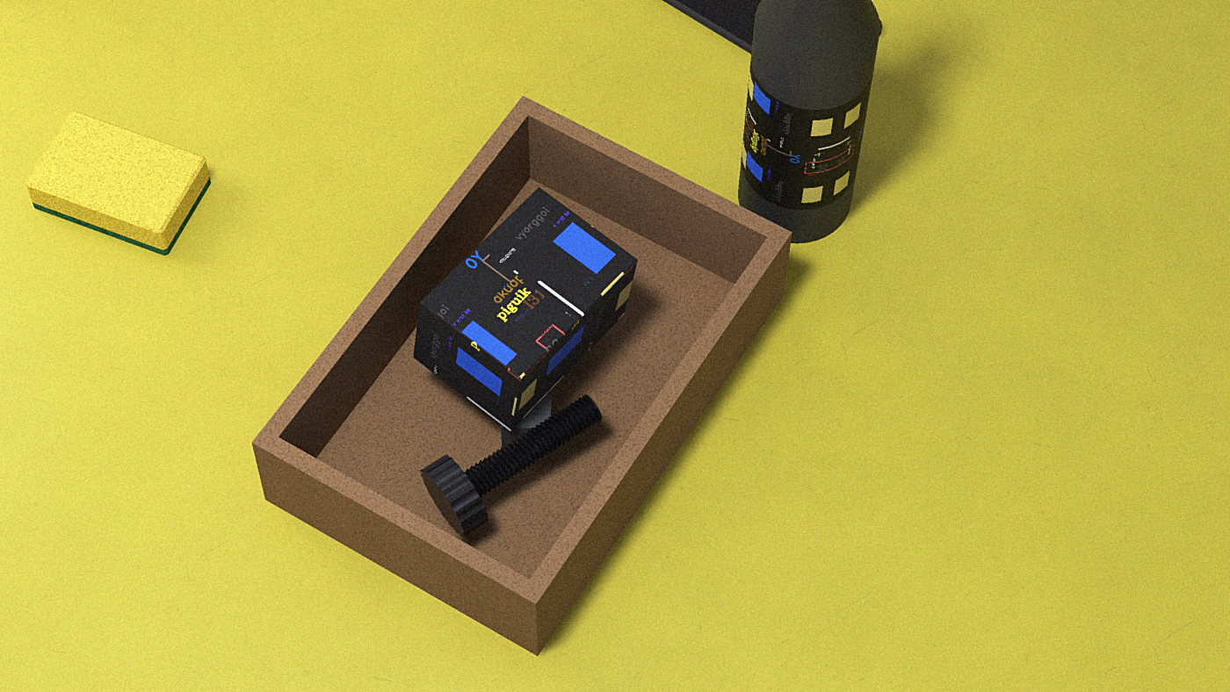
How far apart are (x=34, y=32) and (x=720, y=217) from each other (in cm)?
51.3

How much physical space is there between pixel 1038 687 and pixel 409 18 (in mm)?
637

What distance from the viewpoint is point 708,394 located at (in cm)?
157.6

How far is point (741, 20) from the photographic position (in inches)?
68.38

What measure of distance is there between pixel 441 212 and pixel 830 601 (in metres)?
0.342

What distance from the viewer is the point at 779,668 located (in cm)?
150.0

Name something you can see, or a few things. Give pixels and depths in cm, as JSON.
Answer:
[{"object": "sponge", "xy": [119, 183], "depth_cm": 163.6}, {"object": "box", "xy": [524, 308], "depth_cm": 150.5}]

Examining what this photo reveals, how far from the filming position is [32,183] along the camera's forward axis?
1.635 m

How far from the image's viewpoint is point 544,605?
1.456 meters

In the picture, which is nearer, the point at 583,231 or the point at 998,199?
the point at 583,231

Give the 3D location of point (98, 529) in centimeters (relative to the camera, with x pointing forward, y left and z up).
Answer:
(154.1, 31.8, -11.3)

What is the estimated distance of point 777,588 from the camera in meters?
1.526

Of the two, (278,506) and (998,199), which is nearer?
(278,506)

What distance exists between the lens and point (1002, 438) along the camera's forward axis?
62.25 inches

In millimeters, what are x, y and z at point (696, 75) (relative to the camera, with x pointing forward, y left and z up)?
(1723, -56, 187)

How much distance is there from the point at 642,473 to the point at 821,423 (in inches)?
5.31

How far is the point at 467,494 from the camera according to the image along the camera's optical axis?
1.496 meters

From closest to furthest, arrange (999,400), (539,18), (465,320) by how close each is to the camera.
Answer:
1. (465,320)
2. (999,400)
3. (539,18)
